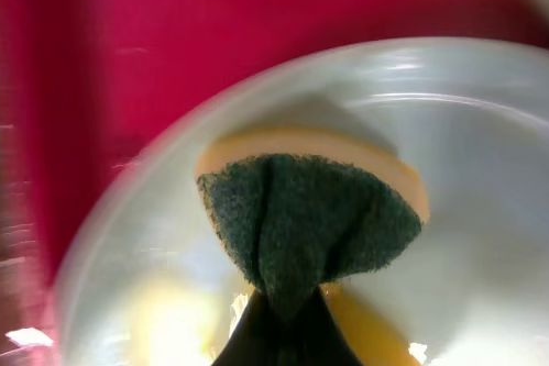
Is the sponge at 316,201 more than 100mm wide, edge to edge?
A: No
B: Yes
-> A
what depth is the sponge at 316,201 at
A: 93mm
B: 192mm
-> A
